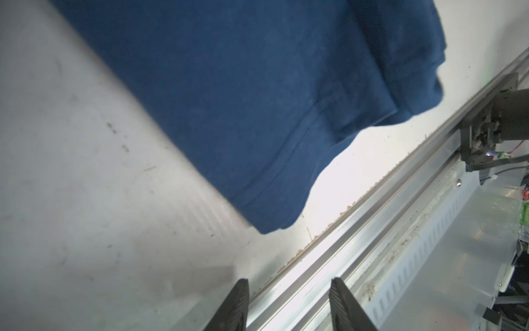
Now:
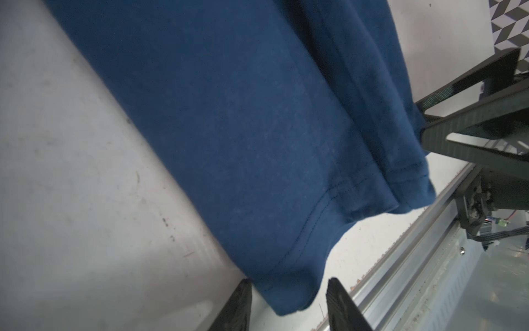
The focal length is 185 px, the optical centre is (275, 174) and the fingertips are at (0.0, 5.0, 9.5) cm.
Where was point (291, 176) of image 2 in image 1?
[268, 79]
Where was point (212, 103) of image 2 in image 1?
out of view
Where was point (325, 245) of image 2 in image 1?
[312, 165]
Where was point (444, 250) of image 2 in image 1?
[440, 181]
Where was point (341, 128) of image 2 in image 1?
[332, 12]
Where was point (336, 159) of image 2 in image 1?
[325, 60]
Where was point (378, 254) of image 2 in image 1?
[372, 183]
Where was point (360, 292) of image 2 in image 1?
[350, 218]
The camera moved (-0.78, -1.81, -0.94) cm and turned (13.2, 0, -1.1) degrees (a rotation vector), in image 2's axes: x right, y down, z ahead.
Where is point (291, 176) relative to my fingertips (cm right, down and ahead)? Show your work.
Match in image 1: (268, 79)
Lens distortion: small, but non-square pixels can throw off triangulation
Depth ≈ 9.5 cm
Right of the camera = (x - centre x) × depth / focal length = (291 - 275) × 9.5 / 185 = 0.8 cm
Down from the camera = (y - centre y) × depth / focal length = (176 - 174) × 9.5 / 185 = 0.1 cm
Offset = (right, down, depth) - fingertips = (0.8, 0.1, 9.5) - (0.0, 5.0, 9.5) = (0.8, -4.9, 0.0) cm
Would the fingertips close on that exact spot? no
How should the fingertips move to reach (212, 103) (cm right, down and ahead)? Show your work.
Match in image 1: out of view, so can't triangulate
Depth ≈ 8.1 cm
Right of the camera ≈ -2.8 cm
Down from the camera ≈ -2.9 cm
Offset = (right, down, depth) - fingertips = (-2.8, -2.9, 8.1) - (0.0, 5.0, 9.5) = (-2.8, -7.9, -1.4) cm
Would the fingertips close on that exact spot? no
